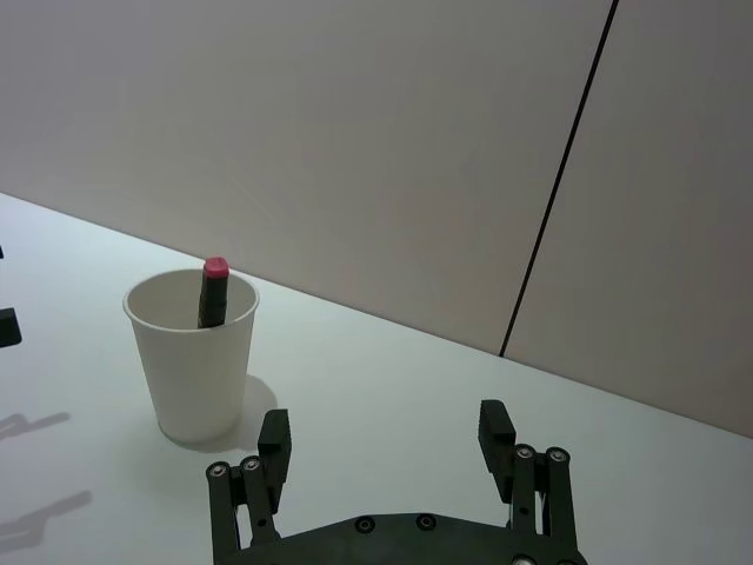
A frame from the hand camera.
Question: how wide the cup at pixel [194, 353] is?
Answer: Maybe 7.4cm.

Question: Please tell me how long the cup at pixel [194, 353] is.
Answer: About 13.0cm, I think.

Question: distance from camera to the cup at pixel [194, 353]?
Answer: Roughly 29.6cm from the viewpoint.

